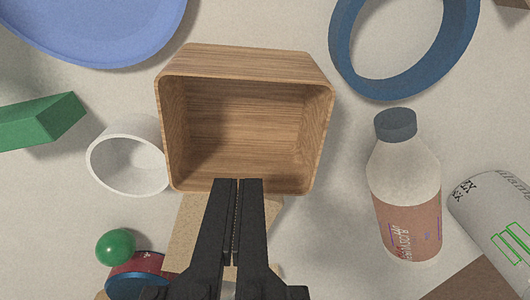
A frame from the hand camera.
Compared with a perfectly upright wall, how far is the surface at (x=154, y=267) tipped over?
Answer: 0°.
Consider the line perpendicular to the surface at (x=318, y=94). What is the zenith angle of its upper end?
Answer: 90°.
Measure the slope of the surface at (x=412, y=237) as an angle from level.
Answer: 18°.
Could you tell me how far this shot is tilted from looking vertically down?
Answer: 35°.
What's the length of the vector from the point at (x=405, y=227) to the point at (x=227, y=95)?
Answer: 8 inches.
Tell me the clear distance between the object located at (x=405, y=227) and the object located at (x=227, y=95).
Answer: 2 inches.
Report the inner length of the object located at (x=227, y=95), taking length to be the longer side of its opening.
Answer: 4 inches.
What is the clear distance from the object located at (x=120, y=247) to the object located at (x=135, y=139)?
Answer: 3 inches.
